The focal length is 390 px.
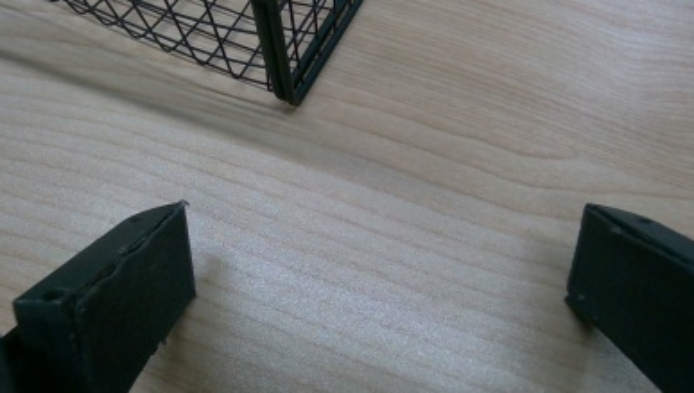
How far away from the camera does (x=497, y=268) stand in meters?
0.099

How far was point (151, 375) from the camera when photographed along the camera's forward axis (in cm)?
8.9

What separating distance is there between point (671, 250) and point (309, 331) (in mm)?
72

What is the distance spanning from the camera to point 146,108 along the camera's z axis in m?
0.122

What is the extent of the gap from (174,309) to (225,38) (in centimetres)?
9.5

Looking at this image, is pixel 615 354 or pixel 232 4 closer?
pixel 615 354

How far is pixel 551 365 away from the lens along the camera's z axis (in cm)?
8.9

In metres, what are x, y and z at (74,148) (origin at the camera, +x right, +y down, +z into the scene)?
(-0.082, -0.015, 0.116)

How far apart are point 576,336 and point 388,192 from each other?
57 millimetres

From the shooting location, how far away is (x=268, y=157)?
114 millimetres

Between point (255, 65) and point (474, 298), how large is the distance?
0.096m

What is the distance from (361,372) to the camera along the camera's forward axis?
3.50 inches

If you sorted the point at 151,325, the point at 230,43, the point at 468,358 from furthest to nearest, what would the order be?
the point at 230,43
the point at 468,358
the point at 151,325

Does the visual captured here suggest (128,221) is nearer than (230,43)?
Yes

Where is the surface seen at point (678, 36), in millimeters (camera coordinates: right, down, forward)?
(115, -55, 134)

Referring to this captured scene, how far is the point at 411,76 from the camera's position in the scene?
0.126 metres

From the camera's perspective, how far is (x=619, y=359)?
89 mm
